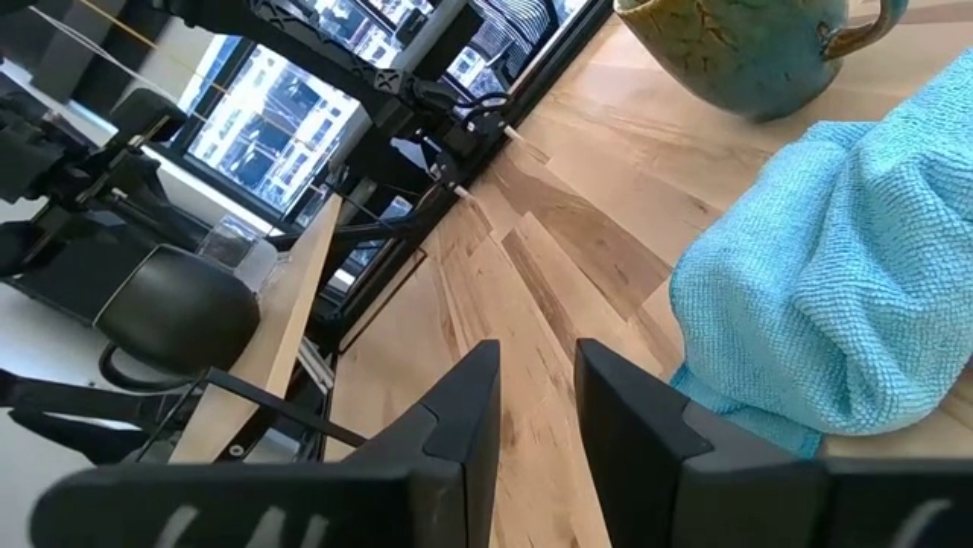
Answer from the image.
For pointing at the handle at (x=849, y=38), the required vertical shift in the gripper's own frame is up.
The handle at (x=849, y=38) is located 10in from the end effector's fingertips.
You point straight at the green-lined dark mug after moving 5in right and 3in up.
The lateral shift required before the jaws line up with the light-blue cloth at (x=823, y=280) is 4in right.
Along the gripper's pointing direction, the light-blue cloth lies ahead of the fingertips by 2in.
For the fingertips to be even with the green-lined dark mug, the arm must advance 7in.
